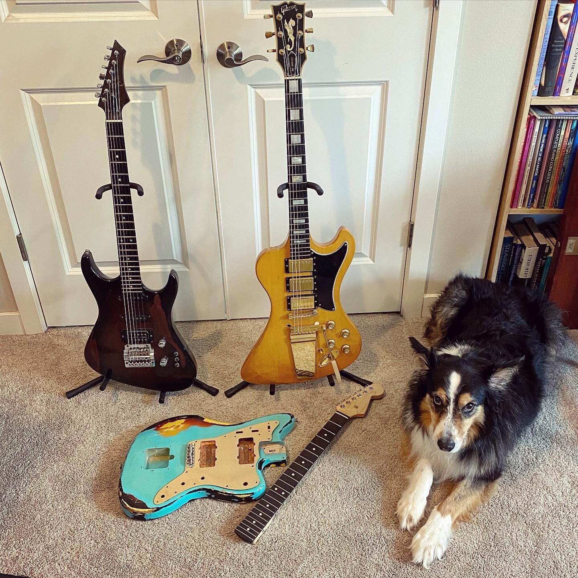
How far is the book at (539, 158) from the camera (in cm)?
193.8
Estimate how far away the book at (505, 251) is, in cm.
214.1
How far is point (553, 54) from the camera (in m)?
1.753
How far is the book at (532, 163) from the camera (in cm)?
194.1
